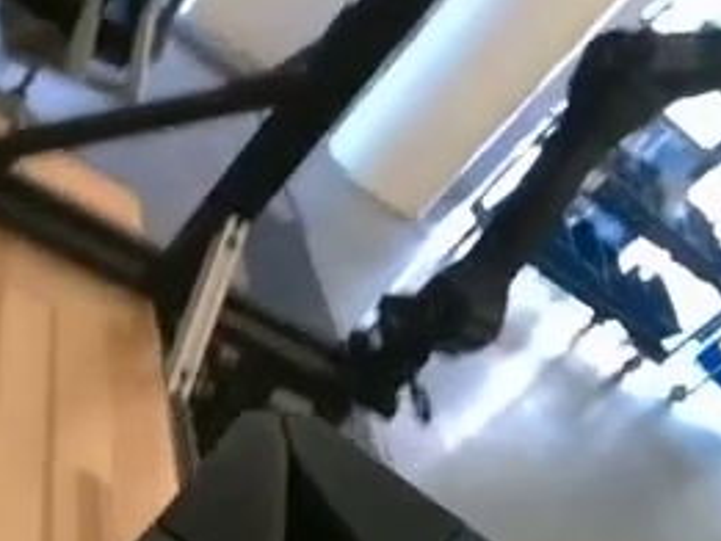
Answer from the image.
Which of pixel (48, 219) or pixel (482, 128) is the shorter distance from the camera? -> pixel (48, 219)
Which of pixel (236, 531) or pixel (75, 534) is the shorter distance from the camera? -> pixel (236, 531)
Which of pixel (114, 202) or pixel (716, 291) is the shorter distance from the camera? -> pixel (114, 202)
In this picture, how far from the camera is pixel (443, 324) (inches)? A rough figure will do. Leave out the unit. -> 34
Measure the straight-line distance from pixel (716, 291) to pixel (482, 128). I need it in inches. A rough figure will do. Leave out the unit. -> 60
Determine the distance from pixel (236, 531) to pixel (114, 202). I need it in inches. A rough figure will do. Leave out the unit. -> 32
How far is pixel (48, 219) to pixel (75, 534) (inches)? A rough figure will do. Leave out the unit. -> 12
